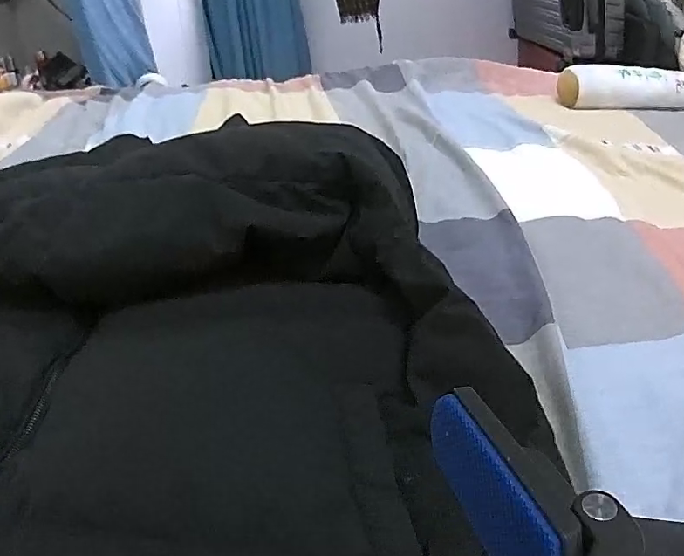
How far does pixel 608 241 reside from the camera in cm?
47.6

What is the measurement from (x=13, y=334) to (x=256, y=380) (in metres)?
0.17

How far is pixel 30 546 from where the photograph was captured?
0.18 meters

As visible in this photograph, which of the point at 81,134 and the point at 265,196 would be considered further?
the point at 81,134

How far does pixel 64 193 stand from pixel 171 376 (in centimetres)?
17.4

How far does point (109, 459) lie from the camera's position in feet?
0.75

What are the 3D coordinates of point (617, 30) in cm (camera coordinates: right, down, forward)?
(106.4, -83.7, 162.3)

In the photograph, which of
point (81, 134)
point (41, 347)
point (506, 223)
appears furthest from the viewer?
point (81, 134)

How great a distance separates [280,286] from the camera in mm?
357

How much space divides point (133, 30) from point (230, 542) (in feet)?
4.57

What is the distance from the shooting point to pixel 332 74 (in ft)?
3.08

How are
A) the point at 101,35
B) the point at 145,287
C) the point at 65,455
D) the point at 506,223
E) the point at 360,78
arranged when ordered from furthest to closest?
the point at 101,35, the point at 360,78, the point at 506,223, the point at 145,287, the point at 65,455

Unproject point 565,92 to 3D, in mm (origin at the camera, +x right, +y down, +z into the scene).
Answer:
(389, -289, 804)

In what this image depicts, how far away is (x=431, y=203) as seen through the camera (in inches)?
21.18

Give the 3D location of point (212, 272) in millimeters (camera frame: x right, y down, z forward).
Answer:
(-86, -3, 351)

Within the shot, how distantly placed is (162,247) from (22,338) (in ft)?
0.38

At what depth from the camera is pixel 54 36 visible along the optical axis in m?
1.33

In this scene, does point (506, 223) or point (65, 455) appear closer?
point (65, 455)

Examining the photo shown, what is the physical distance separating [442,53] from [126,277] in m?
2.25

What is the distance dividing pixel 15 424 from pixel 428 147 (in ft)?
1.81

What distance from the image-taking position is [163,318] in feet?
1.08

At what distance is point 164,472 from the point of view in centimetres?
22.8

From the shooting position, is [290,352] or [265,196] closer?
[290,352]
